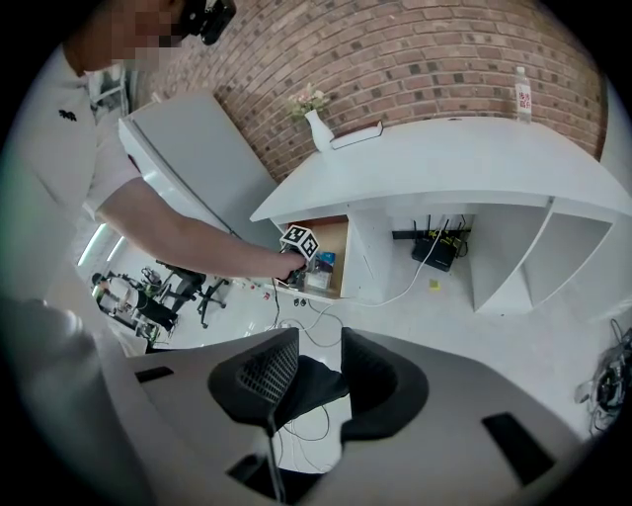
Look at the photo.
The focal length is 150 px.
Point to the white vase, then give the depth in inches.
(319, 126), 24.3 inches

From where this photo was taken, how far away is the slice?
slice not visible

